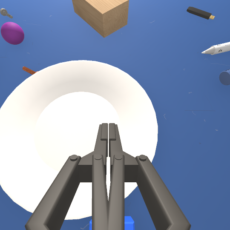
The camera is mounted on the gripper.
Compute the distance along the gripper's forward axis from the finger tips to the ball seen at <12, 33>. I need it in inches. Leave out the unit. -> 6.0
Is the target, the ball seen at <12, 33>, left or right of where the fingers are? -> left
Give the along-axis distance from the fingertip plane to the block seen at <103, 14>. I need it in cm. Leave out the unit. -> 15.4
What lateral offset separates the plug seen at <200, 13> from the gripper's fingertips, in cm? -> right by 16.4
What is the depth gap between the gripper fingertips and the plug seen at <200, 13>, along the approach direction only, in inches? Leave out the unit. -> 8.3
